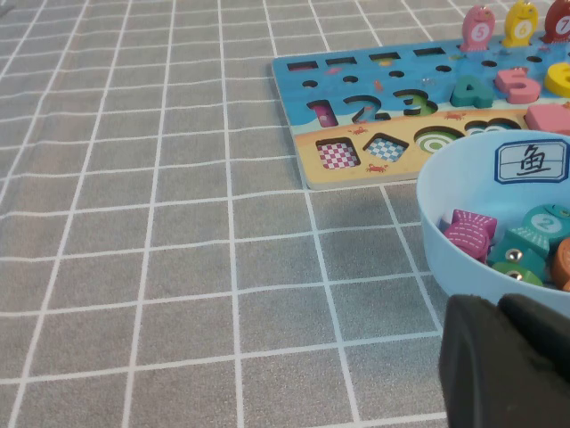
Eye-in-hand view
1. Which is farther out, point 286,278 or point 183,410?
Point 286,278
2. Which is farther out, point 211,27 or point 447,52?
Point 211,27
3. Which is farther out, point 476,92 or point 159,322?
Point 476,92
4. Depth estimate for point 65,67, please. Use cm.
Roughly 48.4 centimetres
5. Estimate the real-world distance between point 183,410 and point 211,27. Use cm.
Roughly 41.5 centimetres
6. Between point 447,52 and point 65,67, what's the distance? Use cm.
Roughly 33.4 centimetres
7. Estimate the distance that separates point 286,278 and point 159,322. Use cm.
Roughly 6.7 centimetres
